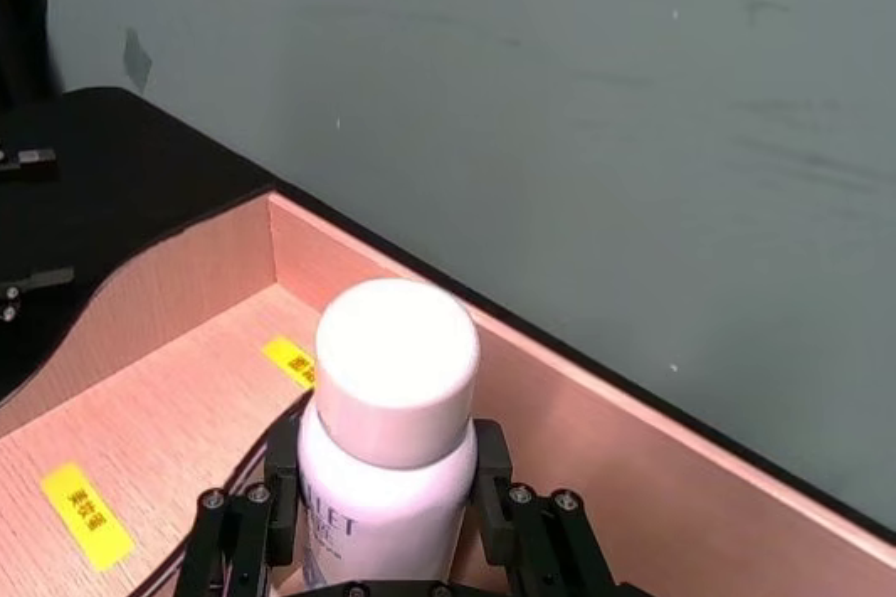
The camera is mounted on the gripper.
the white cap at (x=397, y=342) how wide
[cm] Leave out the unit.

3.0

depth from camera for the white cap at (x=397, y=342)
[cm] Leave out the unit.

13.0

